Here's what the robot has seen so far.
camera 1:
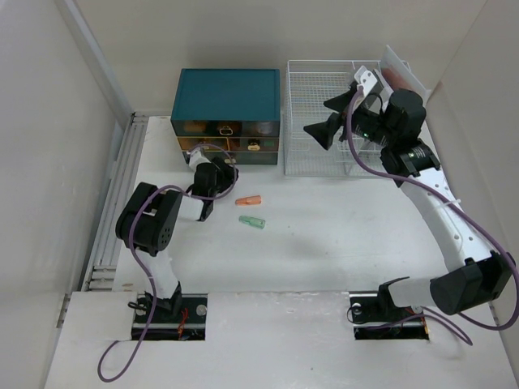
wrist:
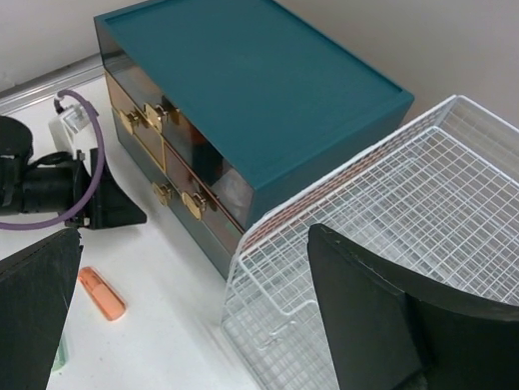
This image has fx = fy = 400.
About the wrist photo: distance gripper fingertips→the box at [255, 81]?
Approximately 32.2 cm

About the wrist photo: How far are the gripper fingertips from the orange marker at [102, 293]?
Approximately 40.0 cm

